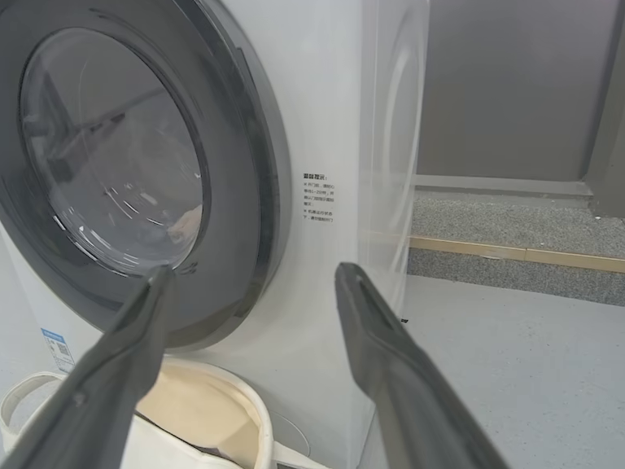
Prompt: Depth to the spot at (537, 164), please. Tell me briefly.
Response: About 119.8 cm.

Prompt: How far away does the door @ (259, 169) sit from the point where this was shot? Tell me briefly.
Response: Approximately 34.1 cm.

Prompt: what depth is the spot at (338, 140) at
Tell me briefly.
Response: I'd say 35.0 cm.

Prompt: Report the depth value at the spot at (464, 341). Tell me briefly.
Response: I'd estimate 87.6 cm.

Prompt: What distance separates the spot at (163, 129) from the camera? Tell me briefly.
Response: The spot at (163, 129) sits about 44.1 cm away.

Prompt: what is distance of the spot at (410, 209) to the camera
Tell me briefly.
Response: 76.2 cm, roughly.

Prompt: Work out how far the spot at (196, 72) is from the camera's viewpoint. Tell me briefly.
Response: I'd estimate 32.6 cm.

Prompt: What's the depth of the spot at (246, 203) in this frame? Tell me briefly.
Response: 36.3 cm from the camera.

